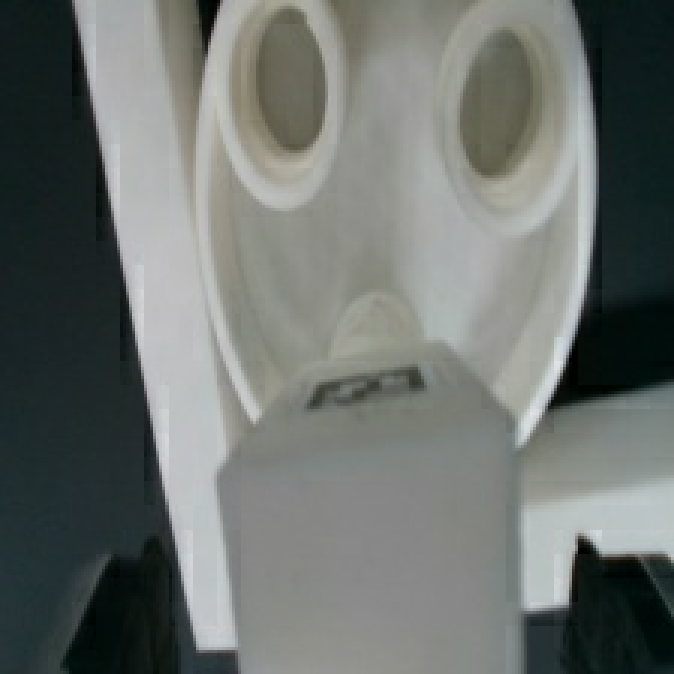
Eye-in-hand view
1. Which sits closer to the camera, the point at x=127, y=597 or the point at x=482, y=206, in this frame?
point at x=127, y=597
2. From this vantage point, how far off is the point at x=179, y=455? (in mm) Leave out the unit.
139
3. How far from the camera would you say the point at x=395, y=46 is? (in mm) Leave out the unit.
133
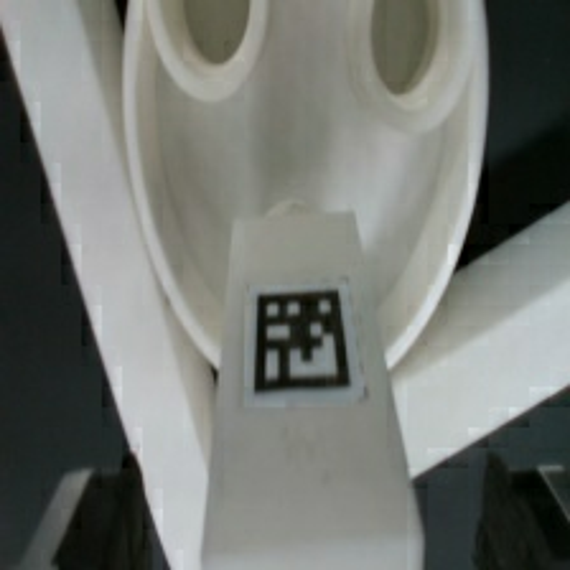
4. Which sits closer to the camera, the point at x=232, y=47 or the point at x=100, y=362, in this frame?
point at x=232, y=47
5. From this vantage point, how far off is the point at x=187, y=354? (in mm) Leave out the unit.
134
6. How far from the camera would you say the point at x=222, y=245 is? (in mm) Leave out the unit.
142
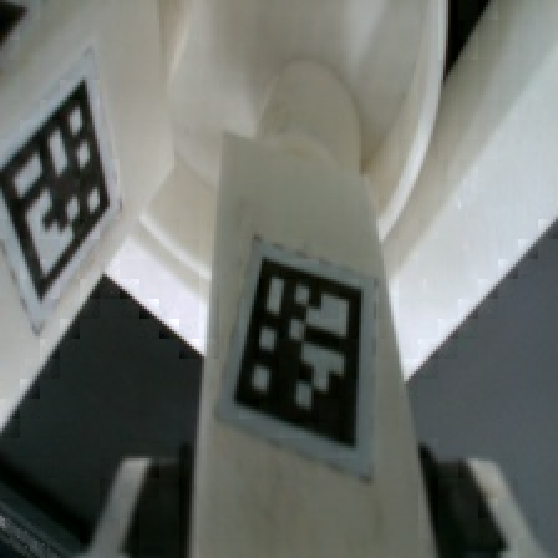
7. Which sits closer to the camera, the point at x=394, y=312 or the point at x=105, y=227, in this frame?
point at x=105, y=227
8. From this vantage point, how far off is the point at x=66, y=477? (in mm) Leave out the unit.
359
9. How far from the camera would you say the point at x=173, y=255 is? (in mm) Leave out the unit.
133
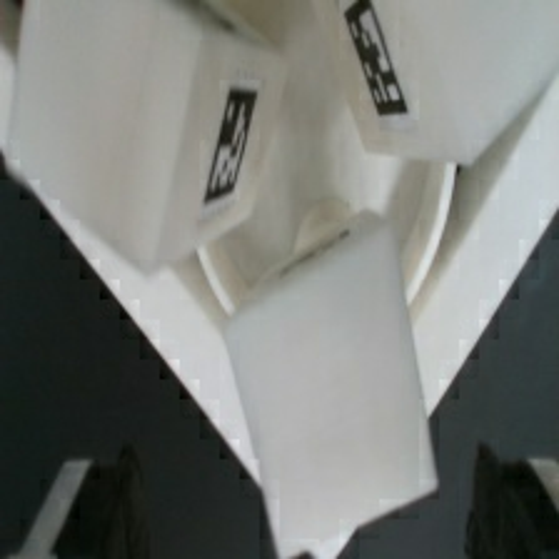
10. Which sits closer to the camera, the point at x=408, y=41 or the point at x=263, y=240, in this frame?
point at x=408, y=41
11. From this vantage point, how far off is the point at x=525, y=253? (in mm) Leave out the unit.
141
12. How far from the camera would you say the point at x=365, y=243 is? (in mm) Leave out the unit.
73
